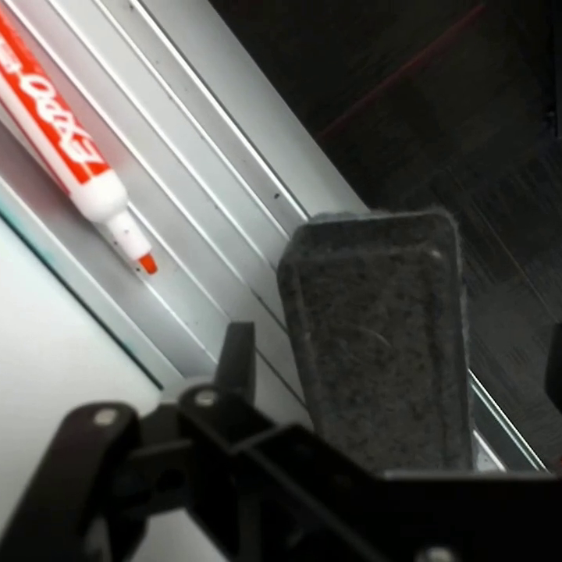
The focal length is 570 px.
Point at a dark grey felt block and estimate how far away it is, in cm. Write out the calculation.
Position in the image: (374, 336)
Opposite edges: (292, 348), (466, 339)
Size in the image = √((466 - 292)² + (348 - 339)²) = 174 px
Actual size ≈ 5.2 cm
Distance from the camera = focal length · actual size / size in the image = 570 · 5.2 / 174 = 17.0 cm
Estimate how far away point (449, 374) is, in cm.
17.0
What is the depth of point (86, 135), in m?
0.190
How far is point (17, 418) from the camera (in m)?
0.143
